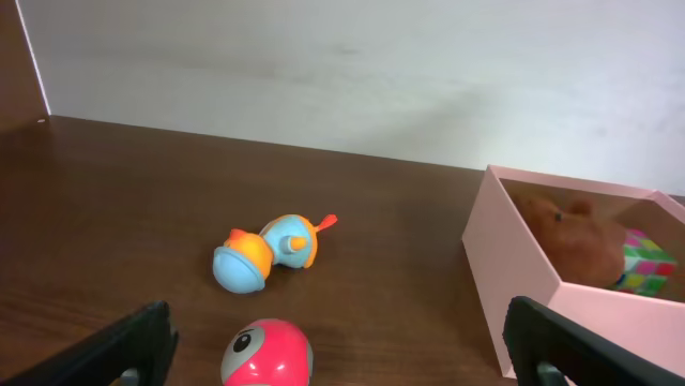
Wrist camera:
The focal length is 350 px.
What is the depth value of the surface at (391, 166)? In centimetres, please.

59.9

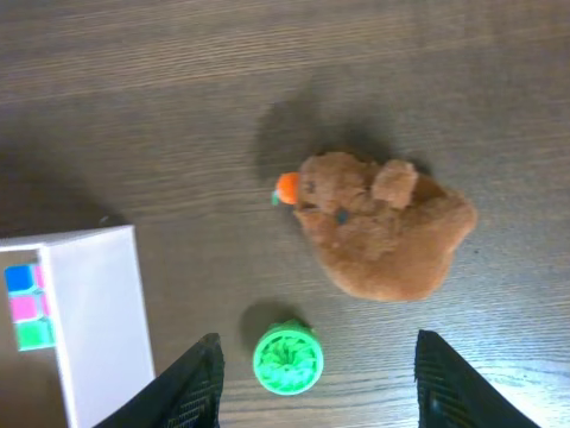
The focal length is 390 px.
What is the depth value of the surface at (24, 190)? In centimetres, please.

31.3

